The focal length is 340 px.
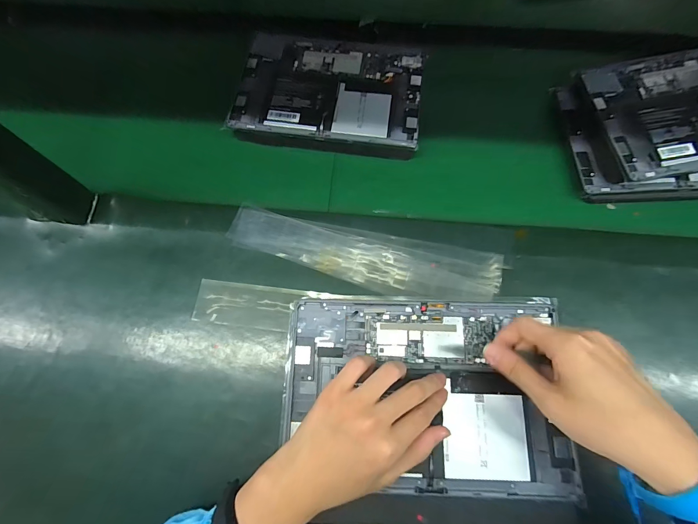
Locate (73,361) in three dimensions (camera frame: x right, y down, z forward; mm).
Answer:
(-309, 112, 377)

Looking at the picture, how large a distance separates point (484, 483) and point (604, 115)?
0.459 meters

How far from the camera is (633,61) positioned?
1.529 ft

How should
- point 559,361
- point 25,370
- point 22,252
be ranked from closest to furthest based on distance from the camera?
point 559,361
point 25,370
point 22,252

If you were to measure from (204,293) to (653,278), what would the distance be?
532 mm

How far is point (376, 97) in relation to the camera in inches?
18.39

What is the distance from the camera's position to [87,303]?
394mm

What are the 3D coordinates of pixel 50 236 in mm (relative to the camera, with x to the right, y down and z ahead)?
(-373, -32, 421)

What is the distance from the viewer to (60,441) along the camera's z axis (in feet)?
1.174

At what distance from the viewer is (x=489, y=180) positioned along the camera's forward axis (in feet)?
1.480

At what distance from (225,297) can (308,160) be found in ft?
0.671

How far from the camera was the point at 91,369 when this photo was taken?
14.70 inches

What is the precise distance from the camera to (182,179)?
17.11 inches

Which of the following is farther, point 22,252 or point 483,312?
point 22,252

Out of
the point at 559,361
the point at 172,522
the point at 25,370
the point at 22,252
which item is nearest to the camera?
the point at 559,361

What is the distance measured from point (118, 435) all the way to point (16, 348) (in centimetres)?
15.8

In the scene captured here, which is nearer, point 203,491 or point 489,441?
point 489,441

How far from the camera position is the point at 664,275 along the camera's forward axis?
398 mm

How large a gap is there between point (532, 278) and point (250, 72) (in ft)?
1.550

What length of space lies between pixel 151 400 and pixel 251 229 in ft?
0.716

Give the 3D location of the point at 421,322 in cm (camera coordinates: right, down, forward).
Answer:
(7.2, 6.0, 33.0)

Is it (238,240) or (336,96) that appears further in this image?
(336,96)

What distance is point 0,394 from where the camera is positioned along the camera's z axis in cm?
36.5
